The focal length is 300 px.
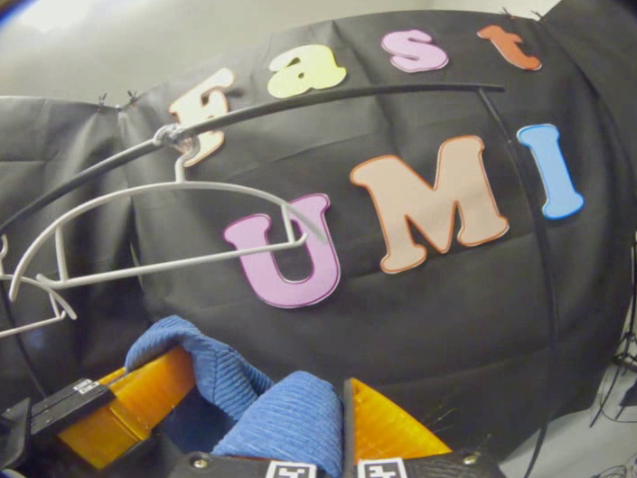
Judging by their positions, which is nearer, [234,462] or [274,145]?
[234,462]

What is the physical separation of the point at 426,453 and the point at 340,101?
0.81 metres

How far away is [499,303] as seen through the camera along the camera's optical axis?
0.61m

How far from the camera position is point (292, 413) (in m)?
0.09

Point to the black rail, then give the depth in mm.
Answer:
(331, 98), 326 mm

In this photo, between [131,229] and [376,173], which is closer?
[376,173]

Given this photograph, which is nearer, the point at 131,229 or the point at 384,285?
the point at 384,285

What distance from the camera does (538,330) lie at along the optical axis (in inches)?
22.33

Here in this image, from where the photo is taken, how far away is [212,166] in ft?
2.53

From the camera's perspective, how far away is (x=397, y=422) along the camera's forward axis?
89mm

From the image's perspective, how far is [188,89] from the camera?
820mm

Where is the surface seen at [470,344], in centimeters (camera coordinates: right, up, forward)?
(38.7, -30.0, 61.7)

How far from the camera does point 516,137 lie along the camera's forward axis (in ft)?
1.91

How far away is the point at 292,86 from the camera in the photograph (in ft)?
2.40

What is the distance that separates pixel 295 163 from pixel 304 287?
0.36 meters

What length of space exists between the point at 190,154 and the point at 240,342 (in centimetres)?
61.2

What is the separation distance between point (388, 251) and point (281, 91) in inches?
23.49

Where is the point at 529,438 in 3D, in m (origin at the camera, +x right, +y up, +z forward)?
(0.755, -0.796, 0.571)
